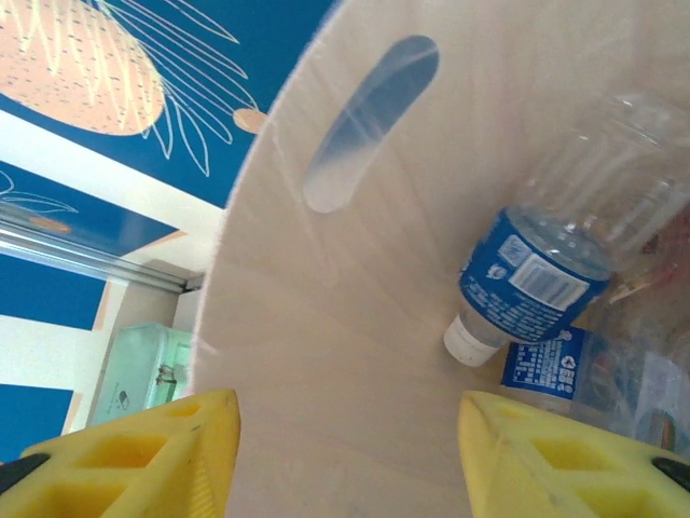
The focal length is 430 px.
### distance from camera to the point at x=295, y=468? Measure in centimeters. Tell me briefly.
Approximately 16.4 cm.

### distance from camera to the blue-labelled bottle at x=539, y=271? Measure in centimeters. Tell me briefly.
Approximately 19.4 cm.

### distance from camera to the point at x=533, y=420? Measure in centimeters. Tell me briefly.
Approximately 7.6 cm.

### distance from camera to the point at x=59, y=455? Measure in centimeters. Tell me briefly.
Approximately 6.3 cm.

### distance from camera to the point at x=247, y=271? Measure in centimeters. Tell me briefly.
Approximately 17.6 cm.

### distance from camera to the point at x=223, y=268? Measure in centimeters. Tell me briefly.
Approximately 17.1 cm.

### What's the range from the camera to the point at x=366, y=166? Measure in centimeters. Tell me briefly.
Its depth is about 20.1 cm.

